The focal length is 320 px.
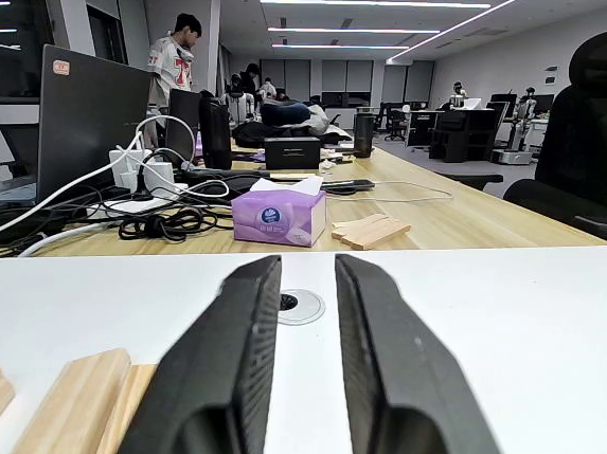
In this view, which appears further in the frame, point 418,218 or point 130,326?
point 418,218

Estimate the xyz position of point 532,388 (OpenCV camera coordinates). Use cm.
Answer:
(15.5, 11.0, 21.1)

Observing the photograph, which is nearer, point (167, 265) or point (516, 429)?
point (516, 429)

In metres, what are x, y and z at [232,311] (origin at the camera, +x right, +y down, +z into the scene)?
(-0.015, 0.018, 0.067)

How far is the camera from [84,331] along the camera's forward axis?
0.27 m

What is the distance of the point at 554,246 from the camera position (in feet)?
1.48

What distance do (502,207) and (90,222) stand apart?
73.6cm

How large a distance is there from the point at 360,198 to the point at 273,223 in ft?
1.04

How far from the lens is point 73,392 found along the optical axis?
18.1cm

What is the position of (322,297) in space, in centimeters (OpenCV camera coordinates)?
(1.9, 7.0, 31.3)

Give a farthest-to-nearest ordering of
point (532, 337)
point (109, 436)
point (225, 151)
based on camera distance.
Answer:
point (225, 151) → point (532, 337) → point (109, 436)

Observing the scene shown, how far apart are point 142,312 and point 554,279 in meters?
0.42

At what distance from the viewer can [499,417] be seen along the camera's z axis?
19.1cm

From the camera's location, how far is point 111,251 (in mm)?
443

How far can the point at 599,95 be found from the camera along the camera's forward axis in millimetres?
920

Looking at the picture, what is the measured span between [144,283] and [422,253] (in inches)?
12.98

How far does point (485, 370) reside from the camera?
22.6 centimetres

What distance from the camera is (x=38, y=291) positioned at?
1.063 ft

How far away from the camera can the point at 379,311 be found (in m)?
0.07

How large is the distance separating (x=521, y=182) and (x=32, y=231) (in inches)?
50.48

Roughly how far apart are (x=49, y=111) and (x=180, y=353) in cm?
58.9

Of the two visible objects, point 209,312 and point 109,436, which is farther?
point 109,436

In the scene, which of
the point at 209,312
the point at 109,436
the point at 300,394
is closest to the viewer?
the point at 209,312
